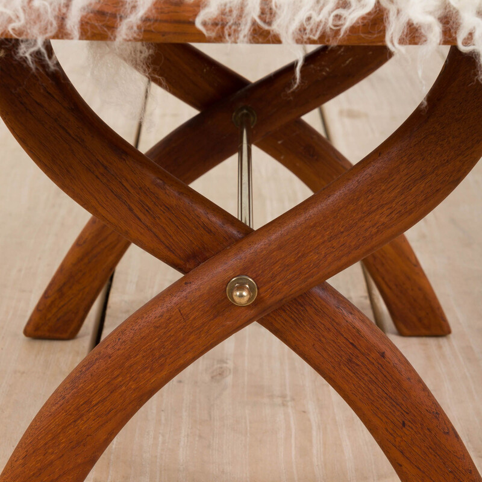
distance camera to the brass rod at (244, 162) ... 1.086 meters
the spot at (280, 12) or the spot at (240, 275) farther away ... the spot at (240, 275)
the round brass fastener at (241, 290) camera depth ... 0.877 meters
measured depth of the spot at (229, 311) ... 0.889 meters
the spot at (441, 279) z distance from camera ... 1.406 meters
